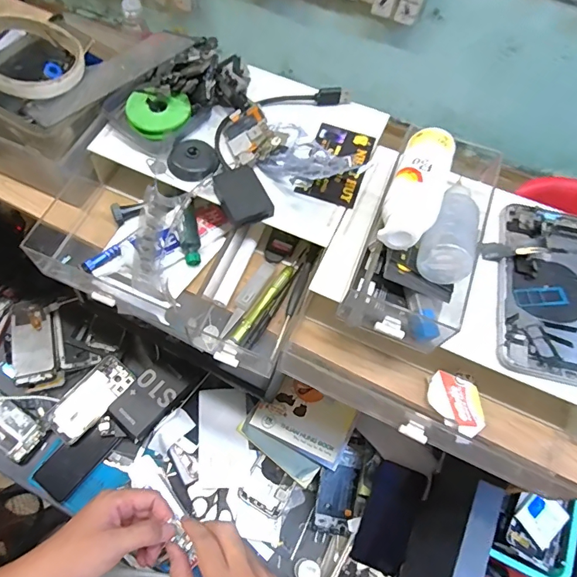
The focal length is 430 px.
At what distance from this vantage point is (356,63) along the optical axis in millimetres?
2081

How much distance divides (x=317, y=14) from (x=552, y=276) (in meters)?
1.969

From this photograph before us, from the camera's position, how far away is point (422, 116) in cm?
217.8

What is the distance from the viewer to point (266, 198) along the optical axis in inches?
14.01

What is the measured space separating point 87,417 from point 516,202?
0.685 meters

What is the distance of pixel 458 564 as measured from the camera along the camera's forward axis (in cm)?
50.8

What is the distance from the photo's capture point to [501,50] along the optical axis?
74.00 inches

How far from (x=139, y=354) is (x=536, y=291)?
64.7cm

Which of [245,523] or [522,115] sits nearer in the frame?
[245,523]

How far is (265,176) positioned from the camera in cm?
37.7

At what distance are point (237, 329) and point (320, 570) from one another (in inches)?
19.63

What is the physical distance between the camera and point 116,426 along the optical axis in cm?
69.3

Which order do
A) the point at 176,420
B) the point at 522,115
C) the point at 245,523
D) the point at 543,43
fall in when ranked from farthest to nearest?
the point at 522,115 → the point at 543,43 → the point at 176,420 → the point at 245,523

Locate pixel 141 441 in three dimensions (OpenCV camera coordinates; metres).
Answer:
(-0.254, 0.264, 0.692)

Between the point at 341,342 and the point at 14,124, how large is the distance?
0.330m

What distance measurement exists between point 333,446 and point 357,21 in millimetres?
1867

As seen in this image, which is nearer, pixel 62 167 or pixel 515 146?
pixel 62 167

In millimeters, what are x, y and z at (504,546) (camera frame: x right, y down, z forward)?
(311, 379, 634)

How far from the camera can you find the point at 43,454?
670 mm

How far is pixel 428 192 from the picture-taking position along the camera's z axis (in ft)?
1.016

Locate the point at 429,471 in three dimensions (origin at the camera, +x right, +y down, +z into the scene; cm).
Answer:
(21.6, 29.0, 67.8)

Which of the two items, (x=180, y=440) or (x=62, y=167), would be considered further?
(x=180, y=440)

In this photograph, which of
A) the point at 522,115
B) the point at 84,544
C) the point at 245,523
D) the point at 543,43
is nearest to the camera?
the point at 84,544
